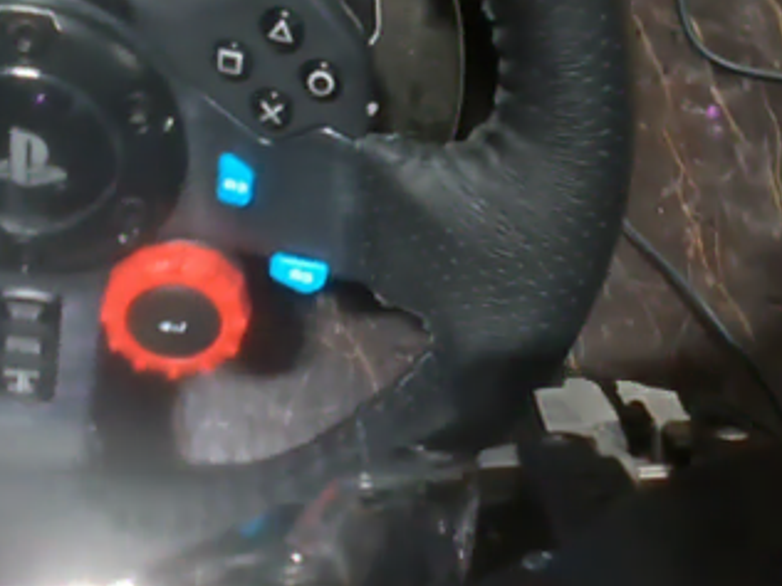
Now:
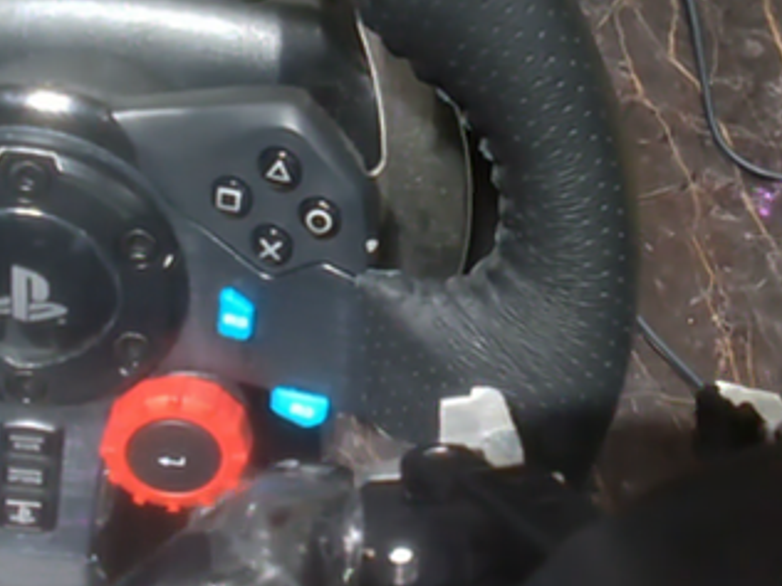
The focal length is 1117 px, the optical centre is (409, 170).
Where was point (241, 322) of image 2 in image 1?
[241, 188]
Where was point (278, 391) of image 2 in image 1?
[277, 258]
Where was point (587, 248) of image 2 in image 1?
[588, 106]
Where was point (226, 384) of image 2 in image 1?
[224, 251]
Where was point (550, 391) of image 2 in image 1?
[547, 250]
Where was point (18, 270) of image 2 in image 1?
[17, 133]
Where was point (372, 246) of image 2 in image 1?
[372, 109]
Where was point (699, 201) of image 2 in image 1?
[670, 95]
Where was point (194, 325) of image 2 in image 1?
[193, 191]
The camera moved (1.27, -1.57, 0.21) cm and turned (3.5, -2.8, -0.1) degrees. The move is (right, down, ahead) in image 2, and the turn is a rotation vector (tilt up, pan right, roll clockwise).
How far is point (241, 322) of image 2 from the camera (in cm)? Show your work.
Match in image 1: (241, 188)
Lens distortion: small
With the camera's turn undone = (241, 188) rotated by (-3.5, 2.8, 0.1) degrees = (296, 256)
Parallax in y = 256 - 322 = -66 px
Pixels from centre = 256 - 170 = 86 px
Depth = (focal length * move down - pixels from centre * move ahead) / parallax = (1117 * (-1.57) - 86 * 0.21) / (-66) = (-1753.69 - 18.06) / (-66) = -1771.75 / (-66) = 26.8 cm
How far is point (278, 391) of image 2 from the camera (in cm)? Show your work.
Match in image 1: (277, 258)
Lens distortion: small
With the camera's turn undone = (277, 258) rotated by (-3.5, 2.8, 0.1) degrees = (331, 326)
Parallax in y = 326 - 391 = -65 px
Pixels from centre = 326 - 170 = 156 px
Depth = (focal length * move down - pixels from centre * move ahead) / parallax = (1117 * (-1.57) - 156 * 0.21) / (-65) = (-1753.69 - 32.76) / (-65) = -1786.45 / (-65) = 27.5 cm
